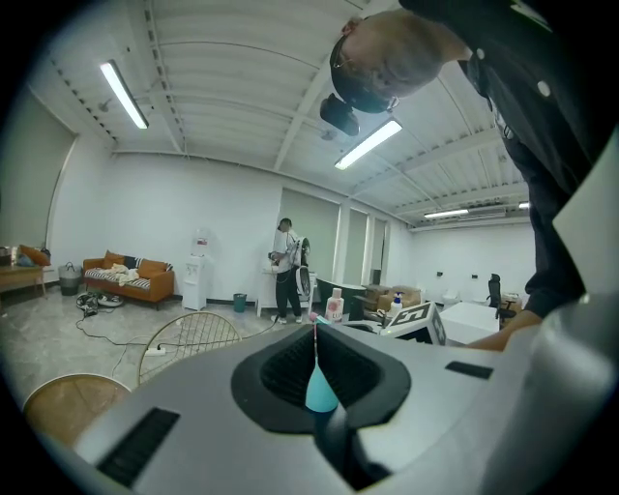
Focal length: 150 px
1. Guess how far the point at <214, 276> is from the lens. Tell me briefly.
That's 7.5 feet.
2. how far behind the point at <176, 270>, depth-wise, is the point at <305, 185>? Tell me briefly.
Roughly 3.4 feet.
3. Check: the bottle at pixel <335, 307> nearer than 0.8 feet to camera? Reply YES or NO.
NO.
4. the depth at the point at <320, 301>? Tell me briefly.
Roughly 9.6 feet.
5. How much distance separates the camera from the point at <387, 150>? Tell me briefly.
The depth is 6.1 feet.
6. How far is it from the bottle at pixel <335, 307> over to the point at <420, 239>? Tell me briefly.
I get 17.4 feet.
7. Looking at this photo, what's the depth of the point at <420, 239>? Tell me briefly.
Around 14.1 feet.
